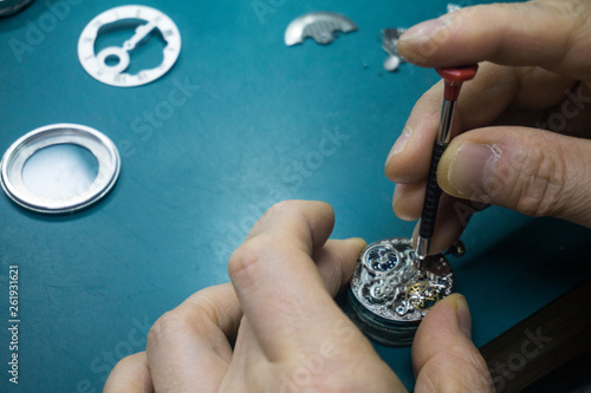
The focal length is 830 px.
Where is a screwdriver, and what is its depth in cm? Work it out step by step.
Position in the image: (437, 151)
Opposite edges: (419, 257), (461, 66)
Size in pixels = √((461 - 419)² + (257 - 66)²) = 196 px
Real size ≈ 7.0 cm
Depth = focal length × real size / size in pixels = 830 × 7.0 / 196 = 29.6 cm
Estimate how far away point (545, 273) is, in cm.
34.3
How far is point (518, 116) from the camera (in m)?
0.354
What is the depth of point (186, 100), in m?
0.399
